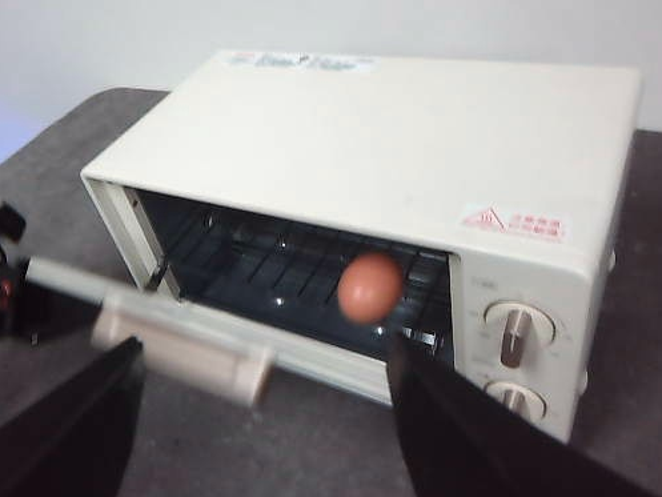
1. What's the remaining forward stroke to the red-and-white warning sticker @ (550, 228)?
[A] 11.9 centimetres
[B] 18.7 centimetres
B
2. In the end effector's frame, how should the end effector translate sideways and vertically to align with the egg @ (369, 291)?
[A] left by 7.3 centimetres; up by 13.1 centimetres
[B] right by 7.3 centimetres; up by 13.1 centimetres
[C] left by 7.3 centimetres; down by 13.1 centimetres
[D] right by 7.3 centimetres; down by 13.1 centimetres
D
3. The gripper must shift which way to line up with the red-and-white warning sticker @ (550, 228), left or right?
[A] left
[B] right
B
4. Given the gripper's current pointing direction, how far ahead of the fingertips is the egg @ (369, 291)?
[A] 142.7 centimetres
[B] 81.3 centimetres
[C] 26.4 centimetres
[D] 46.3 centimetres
C
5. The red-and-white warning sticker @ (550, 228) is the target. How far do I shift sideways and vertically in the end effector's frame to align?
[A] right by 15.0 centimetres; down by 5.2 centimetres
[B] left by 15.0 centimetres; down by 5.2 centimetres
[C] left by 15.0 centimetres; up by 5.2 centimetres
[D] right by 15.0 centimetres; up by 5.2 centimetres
A
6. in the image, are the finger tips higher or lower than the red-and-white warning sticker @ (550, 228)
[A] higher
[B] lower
B
